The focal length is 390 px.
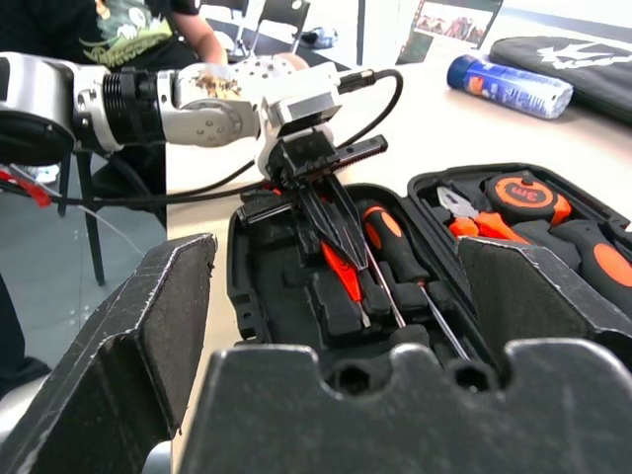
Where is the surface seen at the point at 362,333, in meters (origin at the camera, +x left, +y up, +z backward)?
(-0.027, -0.058, -0.229)

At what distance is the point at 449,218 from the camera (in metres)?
0.30

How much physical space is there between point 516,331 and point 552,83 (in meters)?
0.54

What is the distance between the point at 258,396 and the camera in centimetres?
4.5

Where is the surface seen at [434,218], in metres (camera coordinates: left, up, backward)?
(-0.088, 0.011, -0.296)

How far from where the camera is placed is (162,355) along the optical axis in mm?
65

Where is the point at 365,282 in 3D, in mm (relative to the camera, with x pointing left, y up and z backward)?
(-32, -32, -253)

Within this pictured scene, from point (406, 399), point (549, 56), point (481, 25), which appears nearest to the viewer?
point (406, 399)

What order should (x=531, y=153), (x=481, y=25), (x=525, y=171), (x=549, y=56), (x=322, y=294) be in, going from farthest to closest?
(x=481, y=25)
(x=549, y=56)
(x=531, y=153)
(x=525, y=171)
(x=322, y=294)

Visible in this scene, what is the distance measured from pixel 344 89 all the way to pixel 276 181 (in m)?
0.09

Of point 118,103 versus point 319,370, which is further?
point 118,103

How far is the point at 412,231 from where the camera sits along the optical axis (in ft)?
0.95

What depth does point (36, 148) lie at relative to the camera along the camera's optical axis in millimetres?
280

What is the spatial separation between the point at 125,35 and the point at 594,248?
101.0 cm

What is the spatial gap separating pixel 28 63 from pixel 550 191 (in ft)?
1.33

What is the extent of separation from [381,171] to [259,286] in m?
0.20

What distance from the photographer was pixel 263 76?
0.32m

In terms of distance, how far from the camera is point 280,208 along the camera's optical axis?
1.033 ft

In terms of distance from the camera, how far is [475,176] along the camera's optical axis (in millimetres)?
351

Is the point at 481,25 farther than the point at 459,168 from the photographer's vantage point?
Yes

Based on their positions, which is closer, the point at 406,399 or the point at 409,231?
the point at 406,399

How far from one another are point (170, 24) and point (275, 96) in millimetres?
904

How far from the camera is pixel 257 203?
31.7cm
